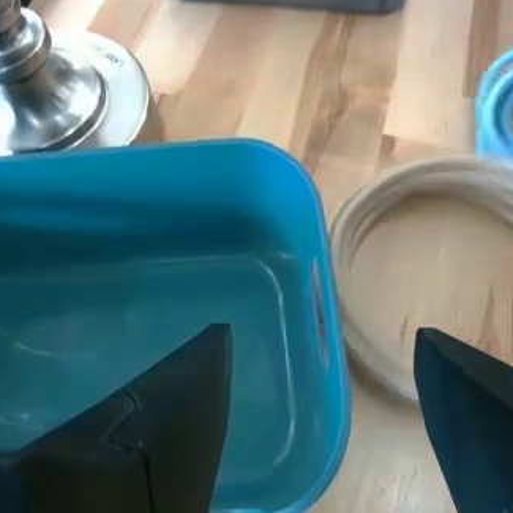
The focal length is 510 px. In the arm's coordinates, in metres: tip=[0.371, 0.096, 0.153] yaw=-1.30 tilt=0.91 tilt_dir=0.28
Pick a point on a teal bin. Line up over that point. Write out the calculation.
Teal bin: pixel (70, 270)
Where the gripper would land: (306, 466)
Error right in the image ≈ -0.123 m
Error up in the image ≈ 0.096 m
Image right, in the arm's axes = (cos(yaw), sin(yaw)) = (cos(-1.30), sin(-1.30)) = (0.267, -0.964)
Image up, in the arm's axes = (-sin(yaw), cos(yaw)) = (0.964, 0.267)
Move = error right × image right + error up × image up = -0.123 × (0.267, -0.964) + 0.096 × (0.964, 0.267) = (0.060, 0.144) m
Target = tip + move = (0.371, 0.096) + (0.060, 0.144) = (0.431, 0.240) m
Length of the move = √(0.060² + 0.144²) = 0.156 m
Already lined up (within 0.02 m)? 0.156 ≥ 0.02, so no
